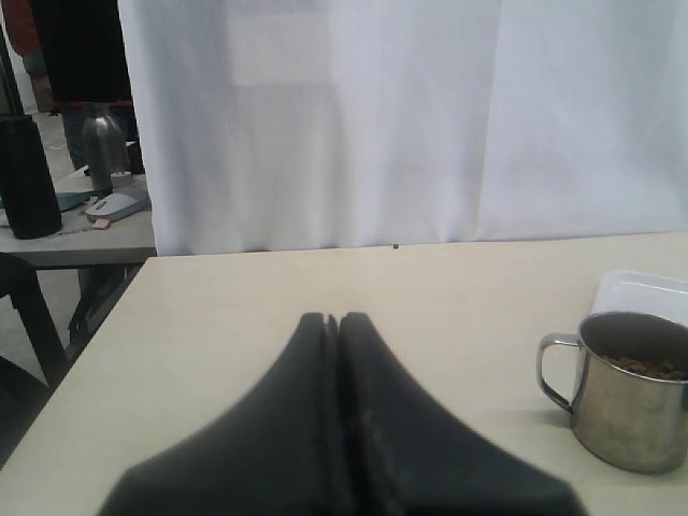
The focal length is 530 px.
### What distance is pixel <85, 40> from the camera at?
29 inches

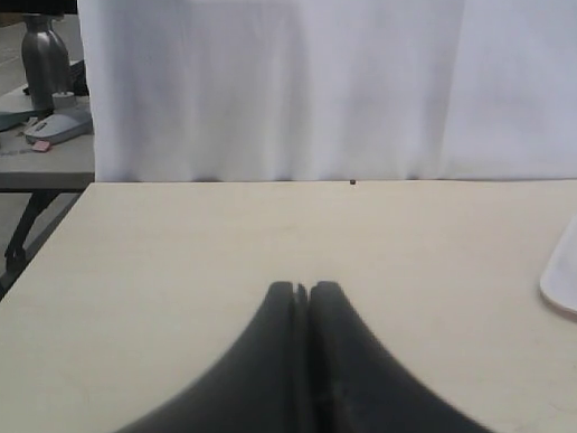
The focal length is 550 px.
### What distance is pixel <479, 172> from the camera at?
26 inches

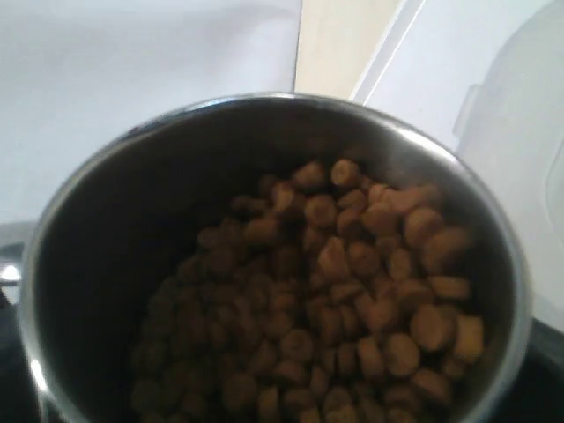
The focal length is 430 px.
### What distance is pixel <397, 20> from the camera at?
14 inches

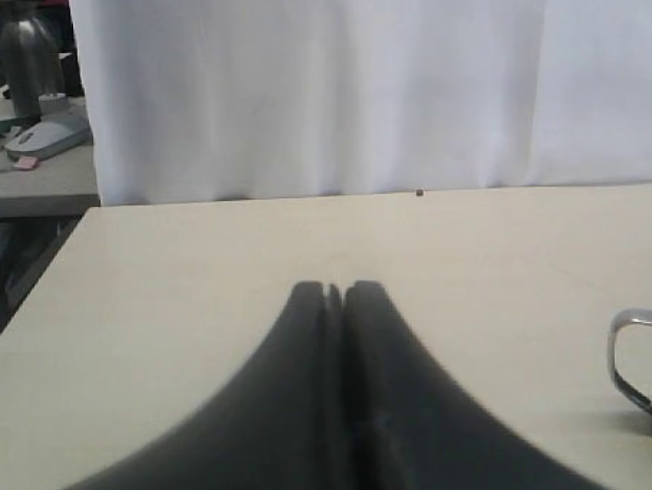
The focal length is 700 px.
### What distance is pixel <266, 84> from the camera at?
25 inches

